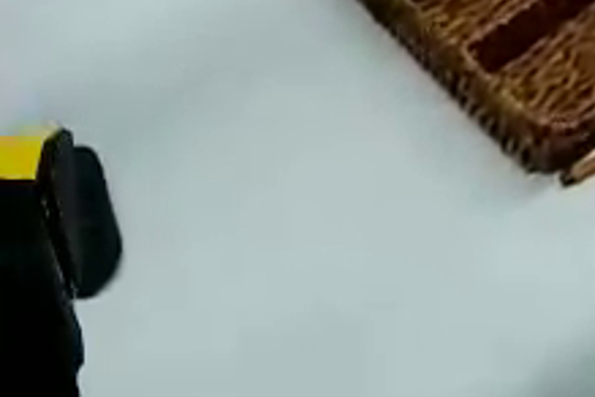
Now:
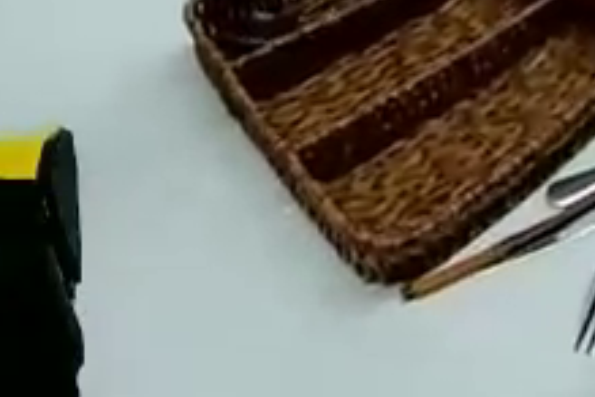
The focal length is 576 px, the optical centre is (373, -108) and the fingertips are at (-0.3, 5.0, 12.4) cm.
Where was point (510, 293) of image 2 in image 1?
out of view
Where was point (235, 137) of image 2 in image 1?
[380, 39]
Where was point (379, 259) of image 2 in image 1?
[551, 144]
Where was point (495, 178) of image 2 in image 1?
out of view
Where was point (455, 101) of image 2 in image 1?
[587, 3]
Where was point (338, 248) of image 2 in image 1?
[500, 138]
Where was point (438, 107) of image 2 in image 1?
[573, 8]
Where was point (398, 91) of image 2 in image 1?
out of view
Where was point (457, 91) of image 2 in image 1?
out of view
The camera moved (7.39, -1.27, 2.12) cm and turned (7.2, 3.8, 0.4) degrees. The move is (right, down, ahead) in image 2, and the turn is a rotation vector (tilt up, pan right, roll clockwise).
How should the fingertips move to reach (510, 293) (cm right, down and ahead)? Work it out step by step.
In image 1: out of view, so can't triangulate
Estimated depth ~ 24.2 cm
Right of the camera ~ 7.2 cm
Down from the camera ~ 21.0 cm
From the fingertips = (right, down, depth) - fingertips = (7.2, 21.0, 24.2) - (-0.3, 5.0, 12.4) = (7.5, 16.0, 11.8) cm
Between the fingers? no
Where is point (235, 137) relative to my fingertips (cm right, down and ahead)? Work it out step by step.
In image 1: (380, 39)
Lens distortion: too large to triangulate
Estimated depth ~ 35.0 cm
Right of the camera ~ -9.2 cm
Down from the camera ~ 16.2 cm
From the fingertips = (right, down, depth) - fingertips = (-9.2, 16.2, 35.0) - (-0.3, 5.0, 12.4) = (-8.9, 11.2, 22.6) cm
Between the fingers? no
